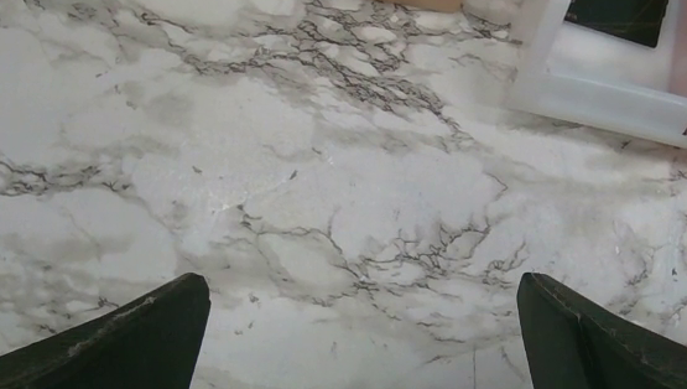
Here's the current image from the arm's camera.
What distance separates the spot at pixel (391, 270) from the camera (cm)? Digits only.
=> 31.2
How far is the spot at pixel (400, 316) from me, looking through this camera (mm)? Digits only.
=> 308
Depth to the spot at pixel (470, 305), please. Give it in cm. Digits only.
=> 30.9
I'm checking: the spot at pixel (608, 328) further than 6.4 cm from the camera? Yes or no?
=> yes
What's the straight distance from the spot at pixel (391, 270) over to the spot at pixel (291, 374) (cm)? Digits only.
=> 8.2
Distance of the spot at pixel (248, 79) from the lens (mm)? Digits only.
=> 328
